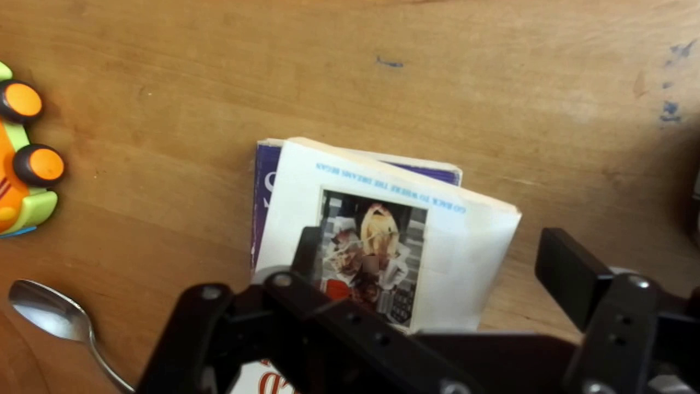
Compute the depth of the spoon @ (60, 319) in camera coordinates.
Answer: That's 295 mm.
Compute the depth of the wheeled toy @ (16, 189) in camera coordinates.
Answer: That's 258 mm.
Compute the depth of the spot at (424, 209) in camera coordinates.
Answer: That's 171 mm.
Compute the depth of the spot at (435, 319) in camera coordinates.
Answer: That's 179 mm.
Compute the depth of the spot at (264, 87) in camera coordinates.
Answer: That's 230 mm.
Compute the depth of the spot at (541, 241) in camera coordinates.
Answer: That's 157 mm.
